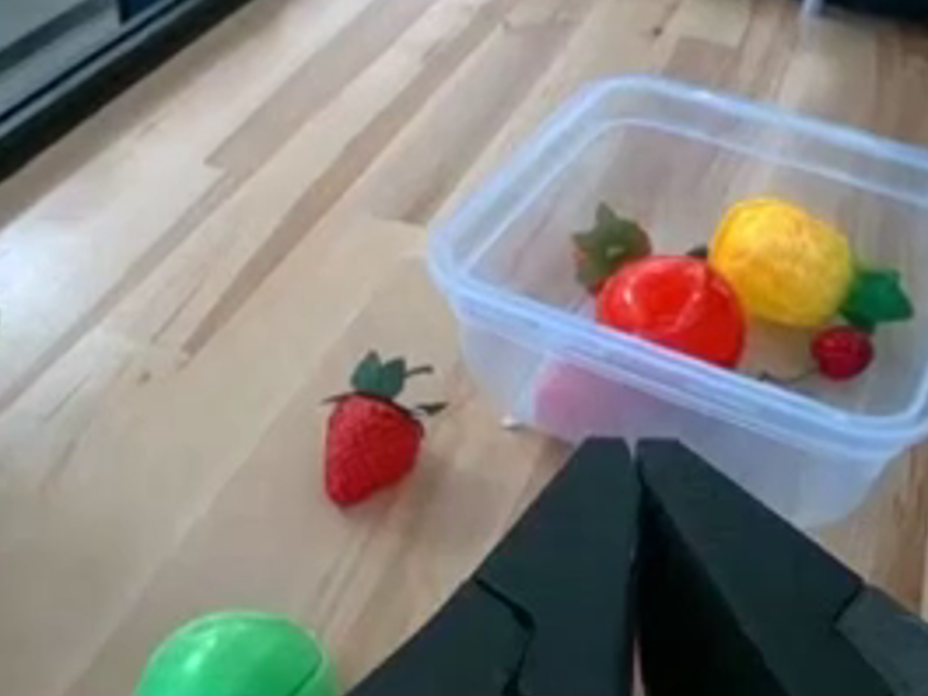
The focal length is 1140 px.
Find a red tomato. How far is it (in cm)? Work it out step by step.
Position in the image: (667, 302)
Opposite edges: (612, 277), (743, 325)
Apparent size = sqrt((743 - 612)^2 + (325 - 277)^2) = 140 px
Physical size: about 4.9 cm
Depth = focal length * physical size / apparent size = 1140 * 4.9 / 140 = 39.9 cm
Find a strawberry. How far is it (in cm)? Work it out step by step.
Position in the image: (372, 445)
Opposite edges: (337, 503), (406, 365)
Apparent size = sqrt((406 - 337)^2 + (503 - 365)^2) = 154 px
Physical size: about 5.3 cm
Depth = focal length * physical size / apparent size = 1140 * 5.3 / 154 = 39.2 cm
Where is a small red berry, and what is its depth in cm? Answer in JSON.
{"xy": [838, 344], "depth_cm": 42.4}
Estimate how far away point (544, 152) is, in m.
0.42
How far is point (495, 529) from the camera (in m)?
0.36
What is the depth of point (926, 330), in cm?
44.1
